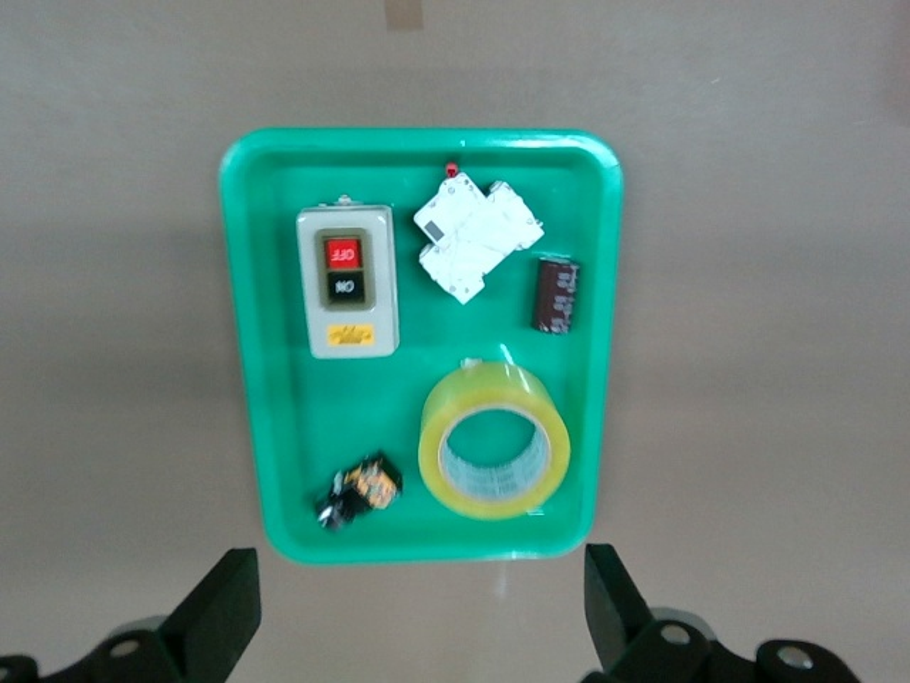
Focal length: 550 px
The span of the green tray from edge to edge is 10.3 inches.
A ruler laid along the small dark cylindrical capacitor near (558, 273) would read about 2.1 inches.
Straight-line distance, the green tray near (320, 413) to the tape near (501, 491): 6.1 inches.
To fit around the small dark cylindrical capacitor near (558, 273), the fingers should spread 1.1 inches.
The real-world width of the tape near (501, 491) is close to 4.2 inches.
